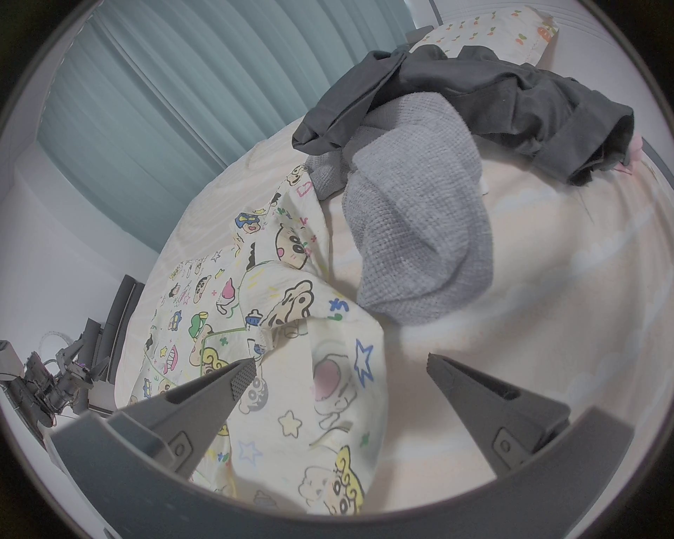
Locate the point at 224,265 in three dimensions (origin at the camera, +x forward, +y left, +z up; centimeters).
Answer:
(26.2, 17.9, 0.7)

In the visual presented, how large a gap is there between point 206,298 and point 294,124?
897mm

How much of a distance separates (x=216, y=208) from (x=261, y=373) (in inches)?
22.25

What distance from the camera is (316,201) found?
0.195 meters

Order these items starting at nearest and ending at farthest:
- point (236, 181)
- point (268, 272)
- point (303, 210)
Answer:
point (268, 272) → point (303, 210) → point (236, 181)

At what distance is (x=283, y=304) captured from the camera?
12.9 centimetres

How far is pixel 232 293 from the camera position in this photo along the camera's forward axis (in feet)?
0.668

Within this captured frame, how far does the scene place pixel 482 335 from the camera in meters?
0.087

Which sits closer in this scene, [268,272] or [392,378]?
[392,378]

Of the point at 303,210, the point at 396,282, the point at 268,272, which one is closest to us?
the point at 396,282

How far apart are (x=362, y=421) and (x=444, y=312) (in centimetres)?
8.4

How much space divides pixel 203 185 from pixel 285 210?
1.661 meters

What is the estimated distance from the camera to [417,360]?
9.8 cm

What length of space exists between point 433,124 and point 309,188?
0.143 m

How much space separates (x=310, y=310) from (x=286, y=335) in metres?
0.054

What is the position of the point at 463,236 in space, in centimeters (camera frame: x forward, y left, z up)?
(7.4, -6.0, 1.5)

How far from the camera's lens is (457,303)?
9.3 centimetres

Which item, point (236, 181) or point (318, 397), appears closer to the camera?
point (318, 397)

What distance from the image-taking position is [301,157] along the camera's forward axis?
358mm

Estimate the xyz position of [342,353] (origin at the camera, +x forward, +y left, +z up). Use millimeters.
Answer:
(113, -4, -55)

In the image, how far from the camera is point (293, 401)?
11.7 centimetres

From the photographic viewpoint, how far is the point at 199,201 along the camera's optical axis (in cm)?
85.7
